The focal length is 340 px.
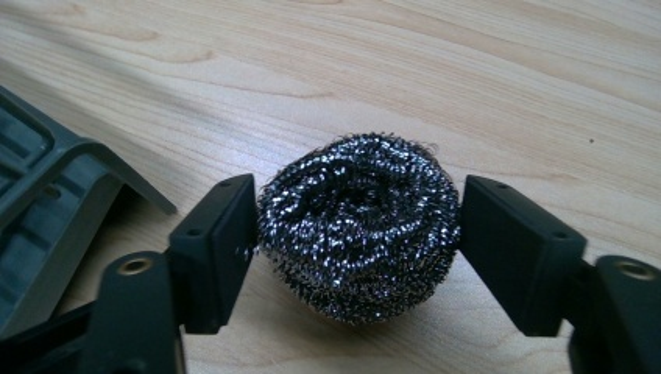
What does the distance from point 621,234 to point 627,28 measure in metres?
0.119

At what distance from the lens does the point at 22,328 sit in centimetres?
10.0

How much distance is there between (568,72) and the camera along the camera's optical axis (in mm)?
168

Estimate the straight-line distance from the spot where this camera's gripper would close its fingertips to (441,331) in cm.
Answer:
5.6

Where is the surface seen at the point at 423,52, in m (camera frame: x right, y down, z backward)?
(0.047, -0.068, -0.172)

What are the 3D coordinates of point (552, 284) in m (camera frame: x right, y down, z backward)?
(0.044, 0.019, -0.066)

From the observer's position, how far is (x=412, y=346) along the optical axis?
4.68 inches

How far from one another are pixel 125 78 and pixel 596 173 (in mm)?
221

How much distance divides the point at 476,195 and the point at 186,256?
6.9 centimetres

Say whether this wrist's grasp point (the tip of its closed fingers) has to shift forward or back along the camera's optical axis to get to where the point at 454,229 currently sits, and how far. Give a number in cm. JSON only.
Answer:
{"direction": "back", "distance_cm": 3.1}

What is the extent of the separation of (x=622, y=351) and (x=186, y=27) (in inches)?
8.05

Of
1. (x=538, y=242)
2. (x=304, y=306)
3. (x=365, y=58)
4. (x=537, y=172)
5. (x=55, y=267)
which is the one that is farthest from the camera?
(x=365, y=58)

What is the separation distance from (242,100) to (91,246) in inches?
3.43

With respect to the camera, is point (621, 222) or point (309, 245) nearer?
point (309, 245)

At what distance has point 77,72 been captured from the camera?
0.165 metres

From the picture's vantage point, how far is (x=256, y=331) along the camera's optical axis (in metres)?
0.120

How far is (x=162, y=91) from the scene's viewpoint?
16.1 centimetres

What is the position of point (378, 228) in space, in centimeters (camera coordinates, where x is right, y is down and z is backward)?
(1.1, 0.9, -7.7)

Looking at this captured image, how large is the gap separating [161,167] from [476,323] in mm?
140

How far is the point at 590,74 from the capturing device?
16.8 centimetres

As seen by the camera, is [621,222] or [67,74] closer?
[621,222]

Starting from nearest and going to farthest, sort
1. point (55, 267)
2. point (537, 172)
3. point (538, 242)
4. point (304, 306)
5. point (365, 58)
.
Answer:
1. point (538, 242)
2. point (55, 267)
3. point (304, 306)
4. point (537, 172)
5. point (365, 58)

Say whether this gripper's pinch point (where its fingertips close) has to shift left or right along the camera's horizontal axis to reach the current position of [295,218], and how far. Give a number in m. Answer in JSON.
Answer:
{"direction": "left", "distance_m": 0.017}

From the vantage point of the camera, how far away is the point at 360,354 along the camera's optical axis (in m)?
0.118

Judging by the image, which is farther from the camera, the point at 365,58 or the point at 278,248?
the point at 365,58

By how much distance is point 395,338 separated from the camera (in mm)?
120

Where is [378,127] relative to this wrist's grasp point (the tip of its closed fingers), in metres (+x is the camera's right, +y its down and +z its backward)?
(0.013, -0.034, -0.042)
